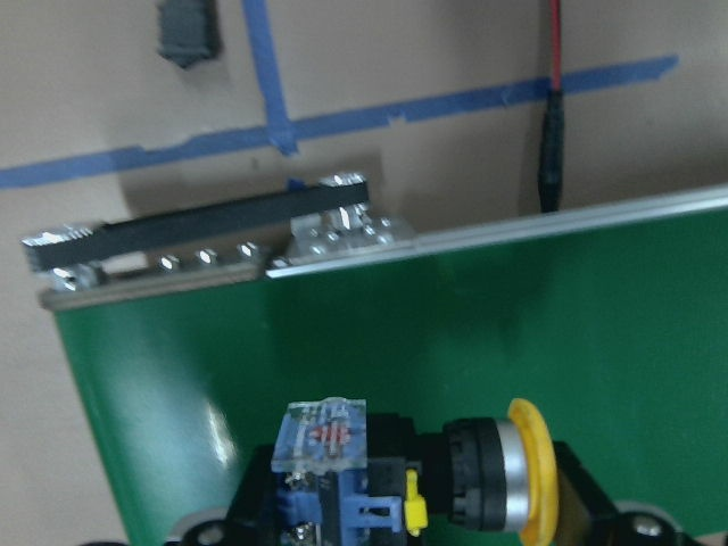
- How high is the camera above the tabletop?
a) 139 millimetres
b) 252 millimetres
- b
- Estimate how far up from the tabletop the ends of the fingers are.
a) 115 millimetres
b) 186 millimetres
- a
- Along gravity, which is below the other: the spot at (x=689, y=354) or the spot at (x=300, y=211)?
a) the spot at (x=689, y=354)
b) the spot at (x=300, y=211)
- b
